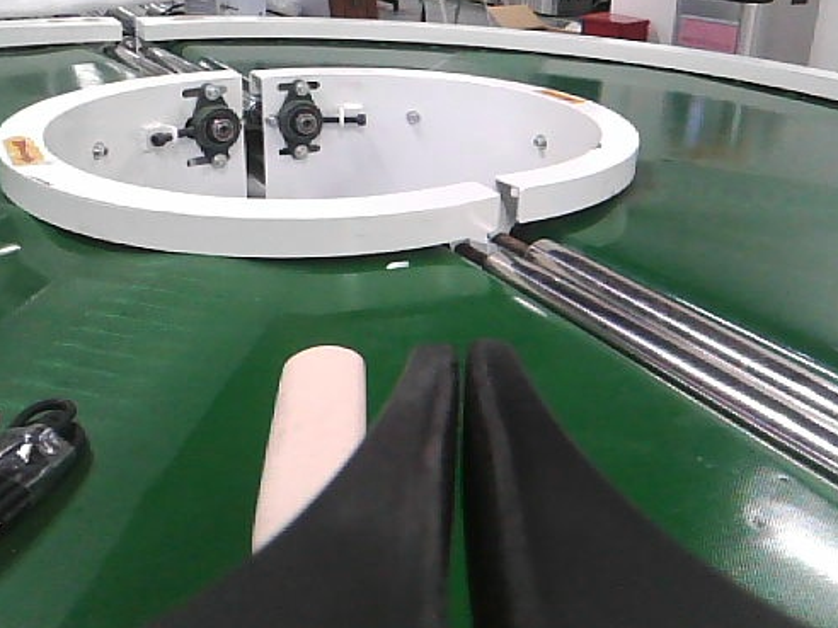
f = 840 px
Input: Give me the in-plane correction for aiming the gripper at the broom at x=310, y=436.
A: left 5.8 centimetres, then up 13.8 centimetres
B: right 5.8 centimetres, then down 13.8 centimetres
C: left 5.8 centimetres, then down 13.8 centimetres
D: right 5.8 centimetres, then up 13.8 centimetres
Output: C
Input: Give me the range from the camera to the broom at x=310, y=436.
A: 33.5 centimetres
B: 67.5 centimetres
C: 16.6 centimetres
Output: A
